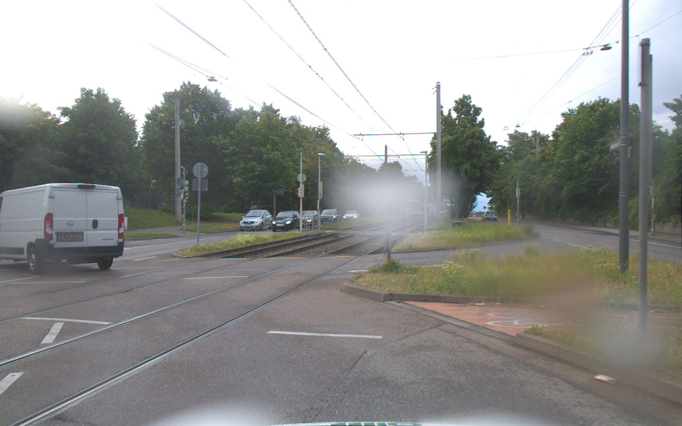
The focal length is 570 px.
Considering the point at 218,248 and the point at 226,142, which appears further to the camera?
the point at 226,142

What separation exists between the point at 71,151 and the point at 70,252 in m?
29.1

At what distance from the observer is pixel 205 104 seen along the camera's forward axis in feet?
188

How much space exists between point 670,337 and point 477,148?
4929cm

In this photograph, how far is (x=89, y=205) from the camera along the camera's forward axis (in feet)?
47.5

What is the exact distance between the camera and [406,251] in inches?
830

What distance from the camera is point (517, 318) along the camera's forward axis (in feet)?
26.0

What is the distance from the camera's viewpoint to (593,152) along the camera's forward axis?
171 ft

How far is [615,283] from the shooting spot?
31.5 feet

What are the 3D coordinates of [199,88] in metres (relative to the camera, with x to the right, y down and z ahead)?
(-14.62, -11.54, 57.11)

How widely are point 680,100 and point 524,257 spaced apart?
26.7 metres

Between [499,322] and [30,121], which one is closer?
[499,322]

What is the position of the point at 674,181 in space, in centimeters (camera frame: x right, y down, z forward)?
(2026, -162, 3541)

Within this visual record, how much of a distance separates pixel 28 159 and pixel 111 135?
627cm

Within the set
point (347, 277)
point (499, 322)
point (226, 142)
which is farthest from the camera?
point (226, 142)

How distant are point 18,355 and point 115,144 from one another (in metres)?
38.0

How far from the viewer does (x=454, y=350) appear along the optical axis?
6.37 meters

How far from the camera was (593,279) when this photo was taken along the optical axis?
34.0 feet

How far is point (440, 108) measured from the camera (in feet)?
182

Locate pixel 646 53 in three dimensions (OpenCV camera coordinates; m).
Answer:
(2.88, -1.43, 5.51)

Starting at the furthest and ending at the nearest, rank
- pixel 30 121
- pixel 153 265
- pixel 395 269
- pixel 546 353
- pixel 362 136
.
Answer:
1. pixel 362 136
2. pixel 30 121
3. pixel 153 265
4. pixel 395 269
5. pixel 546 353

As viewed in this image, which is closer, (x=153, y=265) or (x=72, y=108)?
(x=153, y=265)

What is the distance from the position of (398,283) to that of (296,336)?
12.9 feet
